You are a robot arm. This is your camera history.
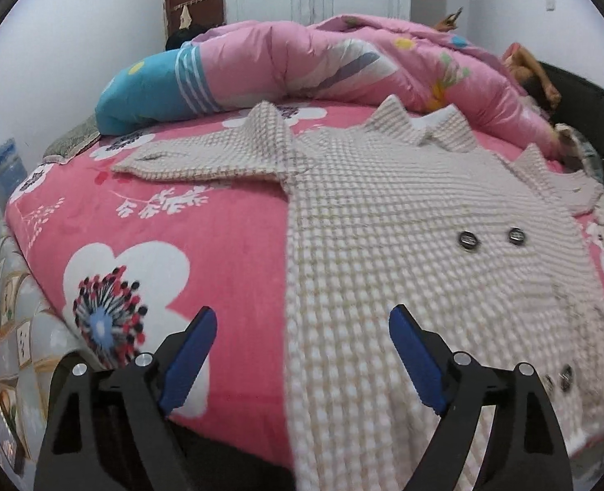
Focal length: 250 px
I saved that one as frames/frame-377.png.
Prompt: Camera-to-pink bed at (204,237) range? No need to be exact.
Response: About 0.25 m.

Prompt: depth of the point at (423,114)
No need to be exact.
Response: About 0.59 m.

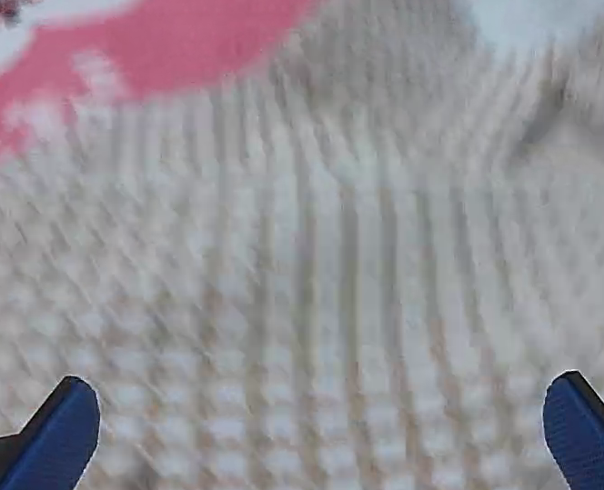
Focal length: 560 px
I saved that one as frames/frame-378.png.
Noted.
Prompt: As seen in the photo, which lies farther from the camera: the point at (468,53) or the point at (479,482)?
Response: The point at (468,53).

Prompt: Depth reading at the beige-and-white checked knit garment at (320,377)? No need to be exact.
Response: About 0.15 m.

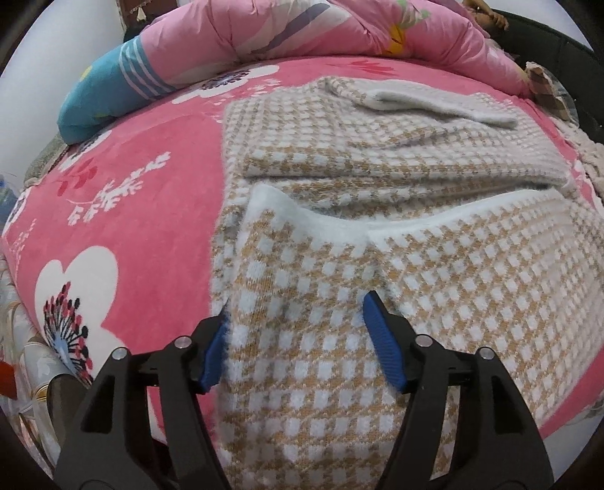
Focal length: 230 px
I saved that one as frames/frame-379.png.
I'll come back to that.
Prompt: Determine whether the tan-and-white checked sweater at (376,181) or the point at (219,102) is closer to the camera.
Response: The tan-and-white checked sweater at (376,181).

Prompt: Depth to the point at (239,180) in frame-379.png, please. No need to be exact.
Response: About 0.15 m.

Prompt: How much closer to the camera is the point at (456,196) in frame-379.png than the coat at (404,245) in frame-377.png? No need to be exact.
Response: 0.09 m.

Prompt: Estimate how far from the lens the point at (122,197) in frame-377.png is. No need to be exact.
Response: About 0.32 m.

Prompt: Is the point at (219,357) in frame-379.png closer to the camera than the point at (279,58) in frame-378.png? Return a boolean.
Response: True

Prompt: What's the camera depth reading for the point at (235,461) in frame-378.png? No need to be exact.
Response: About 0.13 m.

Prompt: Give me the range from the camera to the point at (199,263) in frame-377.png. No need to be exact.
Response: About 0.23 m.

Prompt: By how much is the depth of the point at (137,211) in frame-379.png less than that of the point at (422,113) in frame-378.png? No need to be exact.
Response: 0.05 m.

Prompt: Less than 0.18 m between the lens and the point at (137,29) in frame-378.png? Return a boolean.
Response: False

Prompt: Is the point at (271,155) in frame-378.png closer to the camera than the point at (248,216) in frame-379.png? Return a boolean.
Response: False

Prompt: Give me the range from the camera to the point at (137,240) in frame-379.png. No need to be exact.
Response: About 0.16 m.

